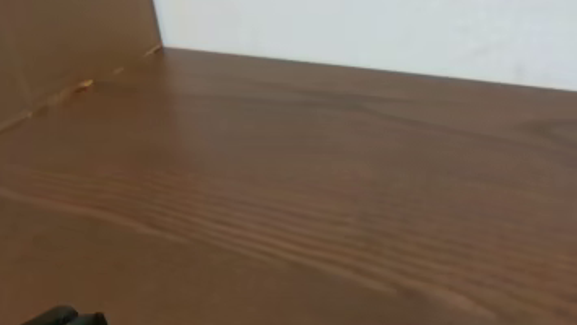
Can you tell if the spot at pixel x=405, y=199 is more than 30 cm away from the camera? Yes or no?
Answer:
Yes.
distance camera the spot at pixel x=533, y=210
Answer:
Roughly 39.0 cm.
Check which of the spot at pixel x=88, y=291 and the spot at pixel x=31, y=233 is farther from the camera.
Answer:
The farther one is the spot at pixel x=31, y=233.
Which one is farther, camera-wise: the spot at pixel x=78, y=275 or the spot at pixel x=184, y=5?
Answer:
The spot at pixel x=184, y=5.
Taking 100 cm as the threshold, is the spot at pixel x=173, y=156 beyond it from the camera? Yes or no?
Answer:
No.
